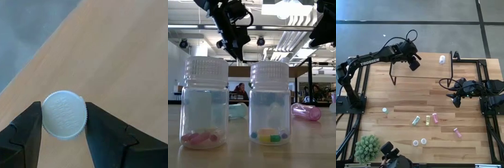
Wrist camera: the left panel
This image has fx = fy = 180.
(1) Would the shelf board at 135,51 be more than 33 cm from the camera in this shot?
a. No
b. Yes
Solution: a
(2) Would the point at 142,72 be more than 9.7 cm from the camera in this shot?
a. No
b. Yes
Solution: b
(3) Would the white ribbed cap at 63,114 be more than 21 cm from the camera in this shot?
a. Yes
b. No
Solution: b
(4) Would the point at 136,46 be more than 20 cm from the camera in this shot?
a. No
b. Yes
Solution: a
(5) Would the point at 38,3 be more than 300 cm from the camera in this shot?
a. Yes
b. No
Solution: b
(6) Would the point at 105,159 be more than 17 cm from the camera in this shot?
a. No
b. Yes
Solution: a
